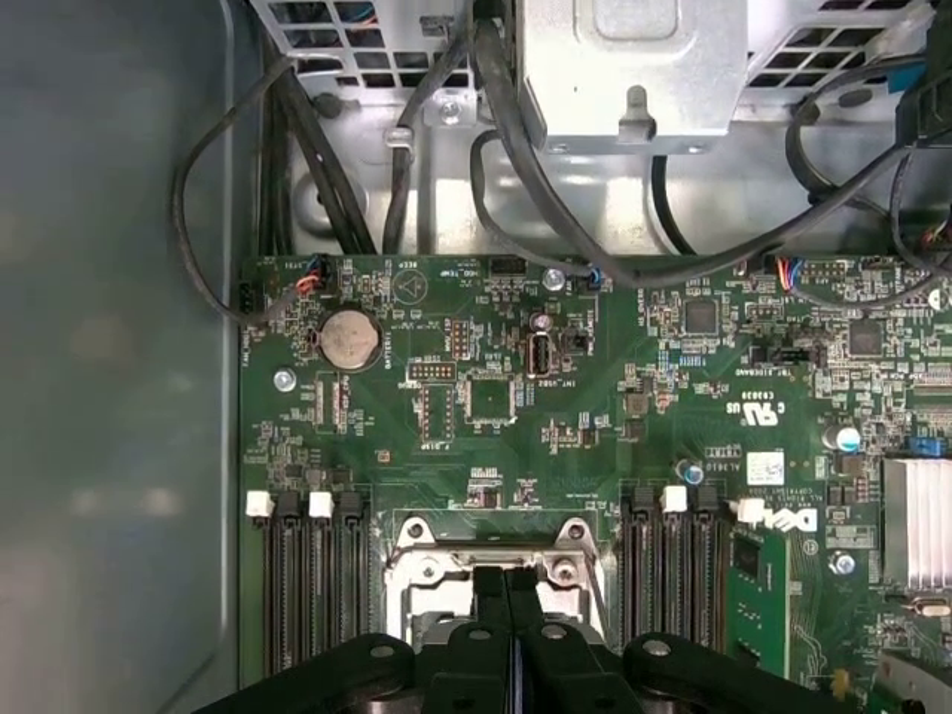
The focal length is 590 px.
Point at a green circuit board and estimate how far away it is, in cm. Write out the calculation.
Position in the image: (510, 405)
Edge pixels: (240, 464), (881, 485)
Size in pixels = sqrt((881 - 240)^2 + (485 - 464)^2) = 641 px
True size: about 22.5 cm
Depth = focal length * true size / size in pixels = 590 * 22.5 / 641 = 20.7 cm
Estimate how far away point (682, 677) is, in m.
0.10
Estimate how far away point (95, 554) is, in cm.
13.5
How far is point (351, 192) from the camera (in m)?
0.22
